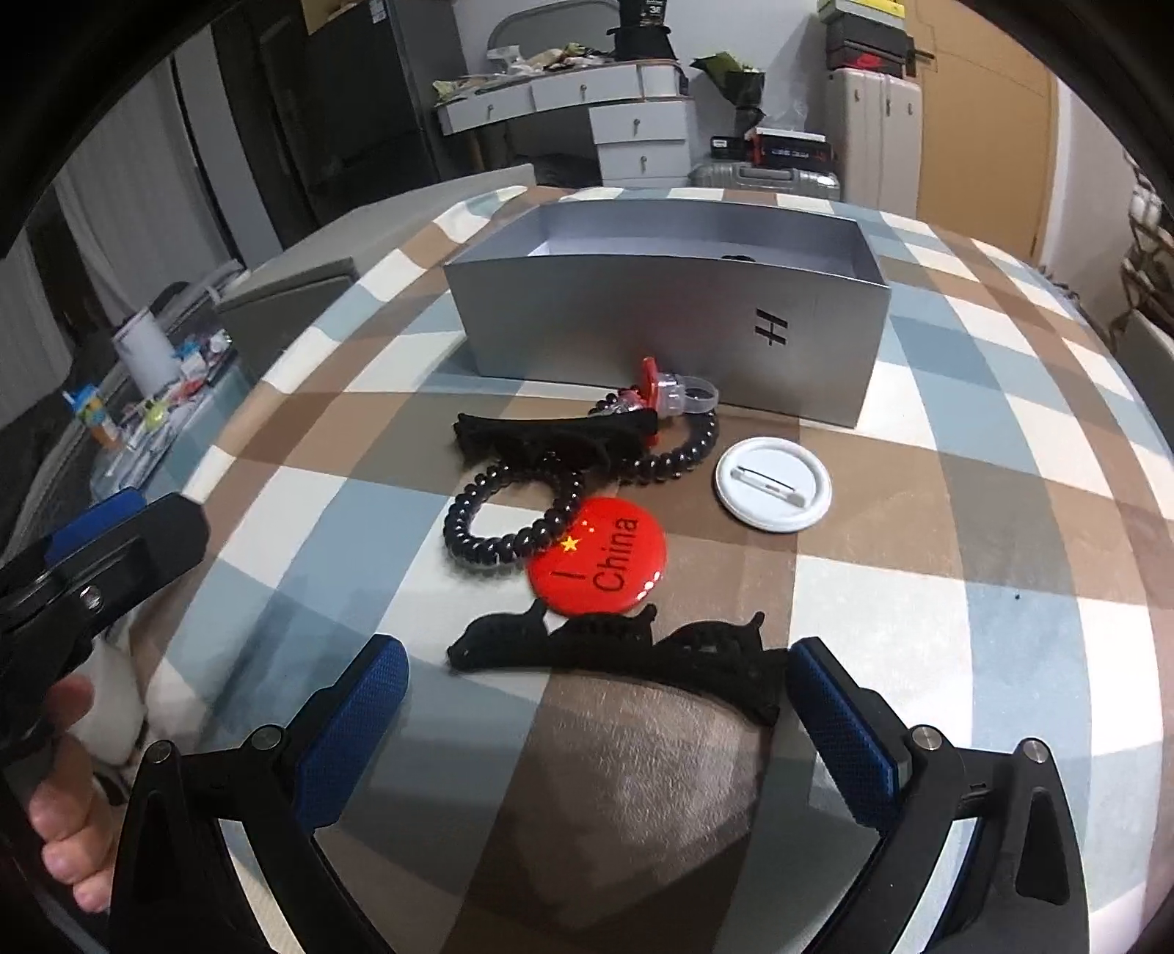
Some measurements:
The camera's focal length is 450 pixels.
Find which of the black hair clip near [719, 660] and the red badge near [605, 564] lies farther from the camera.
the red badge
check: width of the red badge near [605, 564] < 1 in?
no
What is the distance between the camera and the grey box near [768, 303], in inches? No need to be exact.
~5 in
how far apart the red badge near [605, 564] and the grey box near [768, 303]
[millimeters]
~106 mm
